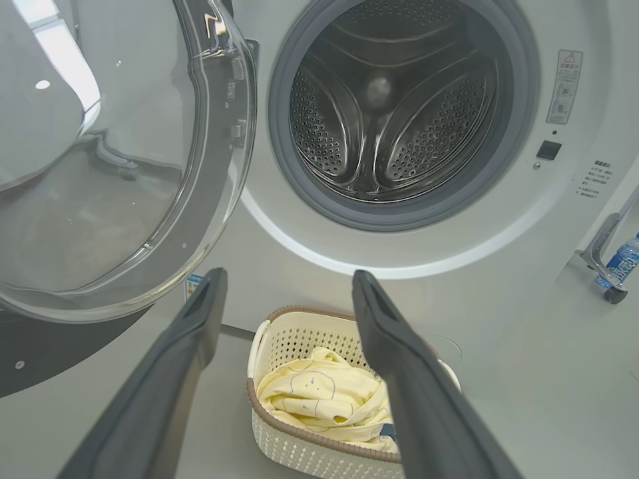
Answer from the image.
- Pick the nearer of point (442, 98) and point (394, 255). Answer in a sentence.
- Of point (442, 98) and point (394, 255), the one in front from the camera's view is point (442, 98).
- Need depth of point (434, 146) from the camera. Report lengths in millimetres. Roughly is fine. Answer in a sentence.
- The distance from the camera to point (434, 146) is 500 millimetres.
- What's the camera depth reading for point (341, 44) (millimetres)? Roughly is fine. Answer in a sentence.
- Point (341, 44) sits 424 millimetres from the camera.
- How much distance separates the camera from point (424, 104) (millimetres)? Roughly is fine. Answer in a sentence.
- The camera is separated from point (424, 104) by 475 millimetres.
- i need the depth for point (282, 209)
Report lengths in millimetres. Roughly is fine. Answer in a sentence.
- In camera coordinates, point (282, 209) has a depth of 524 millimetres.
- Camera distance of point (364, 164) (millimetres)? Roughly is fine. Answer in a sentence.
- In camera coordinates, point (364, 164) has a depth of 527 millimetres.
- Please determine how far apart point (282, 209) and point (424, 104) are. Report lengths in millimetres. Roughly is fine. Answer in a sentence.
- The distance of point (282, 209) from point (424, 104) is about 254 millimetres.
